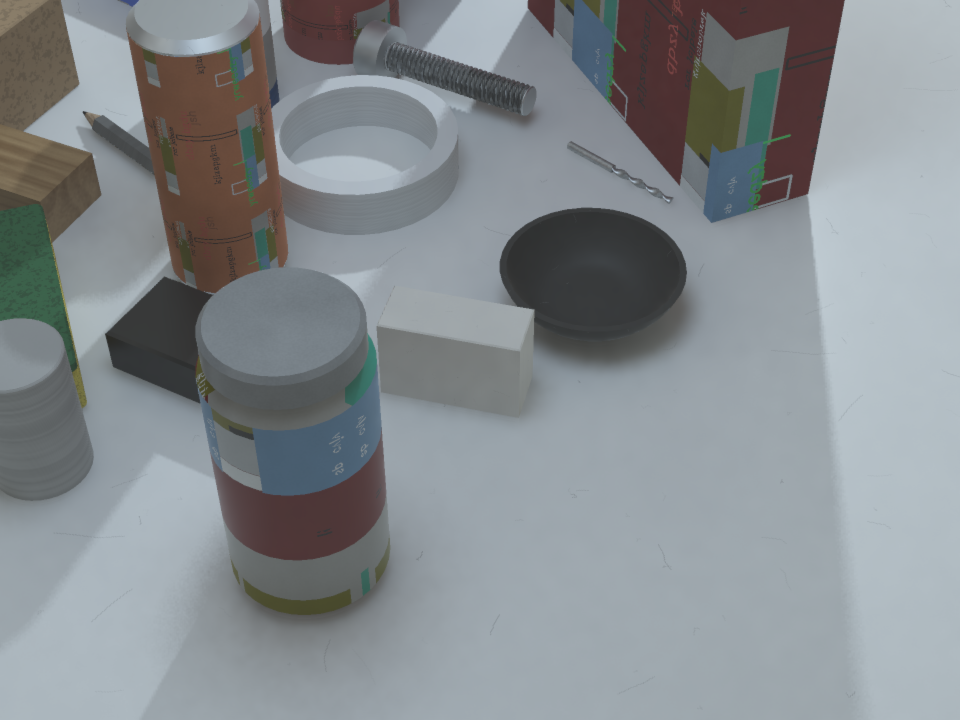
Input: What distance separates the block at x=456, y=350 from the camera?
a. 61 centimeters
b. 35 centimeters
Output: a
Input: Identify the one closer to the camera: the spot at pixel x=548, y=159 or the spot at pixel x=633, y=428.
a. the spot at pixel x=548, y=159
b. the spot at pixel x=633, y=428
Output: b
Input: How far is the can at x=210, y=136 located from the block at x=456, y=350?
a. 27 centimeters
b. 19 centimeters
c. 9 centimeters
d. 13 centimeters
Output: d
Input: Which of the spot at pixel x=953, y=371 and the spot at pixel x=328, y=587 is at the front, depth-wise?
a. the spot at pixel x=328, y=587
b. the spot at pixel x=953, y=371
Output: a
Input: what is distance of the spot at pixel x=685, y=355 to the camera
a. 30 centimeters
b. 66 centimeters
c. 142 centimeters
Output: b
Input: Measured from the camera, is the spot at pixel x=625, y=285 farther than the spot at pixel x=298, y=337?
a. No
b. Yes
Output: b
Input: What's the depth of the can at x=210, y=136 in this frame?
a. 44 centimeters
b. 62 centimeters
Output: b
